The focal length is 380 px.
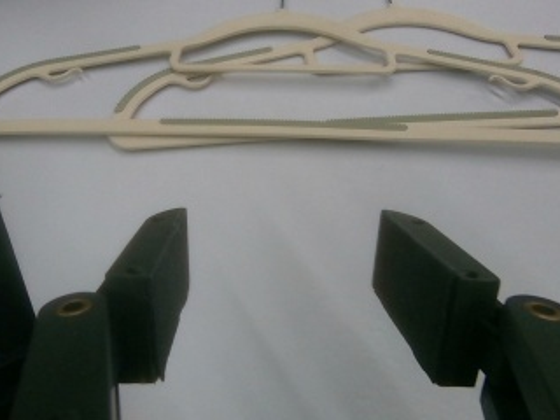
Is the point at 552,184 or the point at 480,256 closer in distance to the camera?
the point at 480,256

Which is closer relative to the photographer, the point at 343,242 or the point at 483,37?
the point at 343,242

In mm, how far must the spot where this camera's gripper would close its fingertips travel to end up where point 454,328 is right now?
53

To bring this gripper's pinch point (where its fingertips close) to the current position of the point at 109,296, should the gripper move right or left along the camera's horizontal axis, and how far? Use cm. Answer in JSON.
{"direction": "left", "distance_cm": 3.2}

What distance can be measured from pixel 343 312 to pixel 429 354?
105mm

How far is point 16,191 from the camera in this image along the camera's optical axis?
20.5cm

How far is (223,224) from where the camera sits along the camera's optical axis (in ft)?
0.67

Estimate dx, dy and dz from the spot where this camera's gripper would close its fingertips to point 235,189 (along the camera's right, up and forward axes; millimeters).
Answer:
(-25, 18, 103)

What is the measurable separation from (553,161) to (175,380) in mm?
246

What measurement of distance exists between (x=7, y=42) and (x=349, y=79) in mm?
255

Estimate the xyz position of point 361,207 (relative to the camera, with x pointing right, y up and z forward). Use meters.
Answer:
(0.044, 0.001, 0.215)

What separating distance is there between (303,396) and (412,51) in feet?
0.79

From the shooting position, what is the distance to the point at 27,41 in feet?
0.89

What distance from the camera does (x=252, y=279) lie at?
0.19 metres

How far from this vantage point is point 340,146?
237 mm

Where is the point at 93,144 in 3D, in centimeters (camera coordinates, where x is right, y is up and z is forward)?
(-11.5, 4.1, 22.6)

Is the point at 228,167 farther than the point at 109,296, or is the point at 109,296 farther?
the point at 228,167

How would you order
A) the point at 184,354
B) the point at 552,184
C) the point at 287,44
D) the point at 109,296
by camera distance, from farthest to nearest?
the point at 287,44, the point at 552,184, the point at 184,354, the point at 109,296

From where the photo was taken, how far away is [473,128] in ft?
0.79

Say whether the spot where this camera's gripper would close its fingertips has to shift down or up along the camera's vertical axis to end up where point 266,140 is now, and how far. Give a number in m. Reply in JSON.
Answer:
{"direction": "up", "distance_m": 0.049}

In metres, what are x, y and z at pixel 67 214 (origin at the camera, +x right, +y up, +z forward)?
(-0.117, -0.002, 0.200)

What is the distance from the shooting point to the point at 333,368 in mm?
172

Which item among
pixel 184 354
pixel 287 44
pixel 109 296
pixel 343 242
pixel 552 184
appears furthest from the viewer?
pixel 287 44

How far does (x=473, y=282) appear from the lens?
7.4 cm

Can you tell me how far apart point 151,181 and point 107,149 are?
0.125ft

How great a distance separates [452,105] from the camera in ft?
0.85

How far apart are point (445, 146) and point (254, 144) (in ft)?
0.39
